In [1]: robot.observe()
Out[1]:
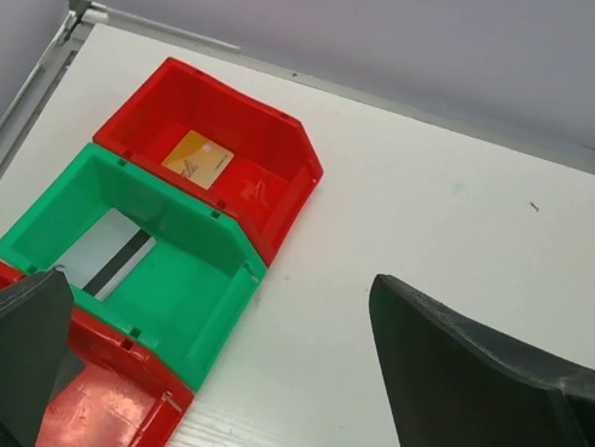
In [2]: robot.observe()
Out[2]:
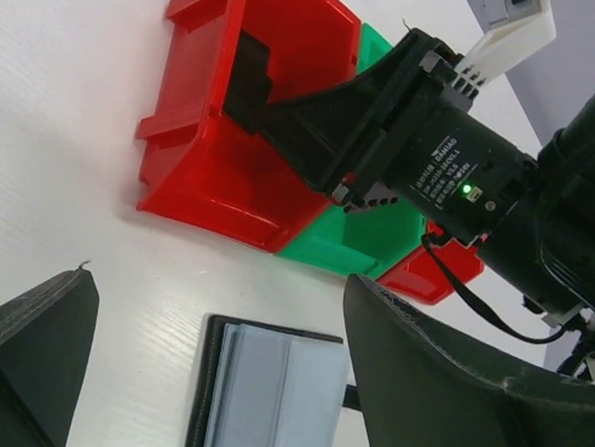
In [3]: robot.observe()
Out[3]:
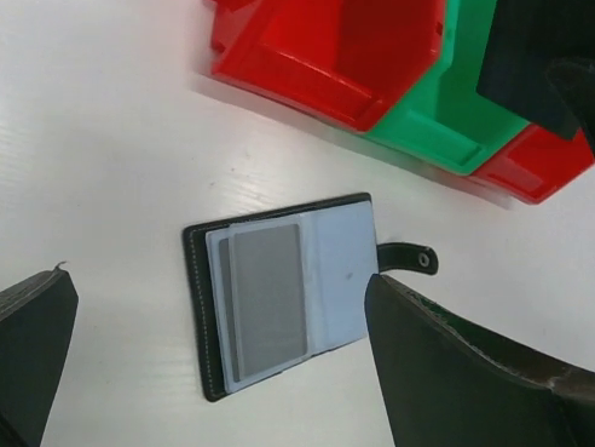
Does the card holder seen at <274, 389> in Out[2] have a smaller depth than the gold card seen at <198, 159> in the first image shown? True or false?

true

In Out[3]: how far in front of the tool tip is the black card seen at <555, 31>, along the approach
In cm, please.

12.3 cm

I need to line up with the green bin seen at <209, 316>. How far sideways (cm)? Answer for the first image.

1.6 cm left

